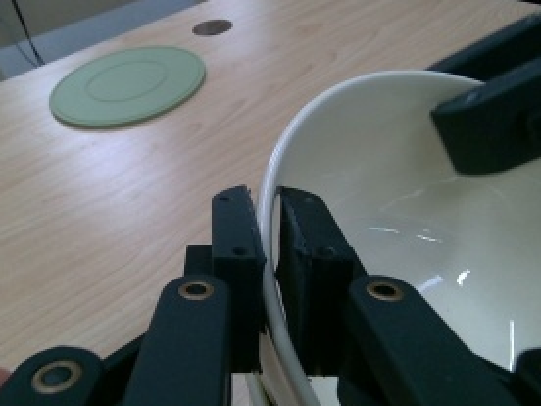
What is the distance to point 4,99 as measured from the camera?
42.6cm

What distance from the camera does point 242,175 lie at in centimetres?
30.9

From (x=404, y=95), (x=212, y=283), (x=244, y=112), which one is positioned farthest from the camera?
(x=244, y=112)

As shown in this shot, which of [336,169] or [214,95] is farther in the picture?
[214,95]

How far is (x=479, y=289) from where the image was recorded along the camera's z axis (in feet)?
0.552

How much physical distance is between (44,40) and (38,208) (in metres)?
1.507

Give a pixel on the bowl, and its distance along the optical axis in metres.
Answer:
(498,250), 0.166 metres

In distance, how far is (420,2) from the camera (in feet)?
1.675

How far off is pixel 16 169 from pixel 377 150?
1.006 ft

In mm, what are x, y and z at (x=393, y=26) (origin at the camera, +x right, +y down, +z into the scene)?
(130, -190, 471)

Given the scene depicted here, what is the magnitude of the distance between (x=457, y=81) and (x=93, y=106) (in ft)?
1.130

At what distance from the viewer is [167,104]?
38.0 centimetres

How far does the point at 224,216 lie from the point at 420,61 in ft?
1.245

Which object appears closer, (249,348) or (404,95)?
(249,348)

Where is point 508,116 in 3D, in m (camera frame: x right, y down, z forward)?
(0.055, -0.020, 0.104)

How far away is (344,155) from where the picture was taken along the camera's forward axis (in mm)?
144

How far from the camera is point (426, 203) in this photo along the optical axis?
170 mm

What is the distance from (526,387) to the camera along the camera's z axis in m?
0.058
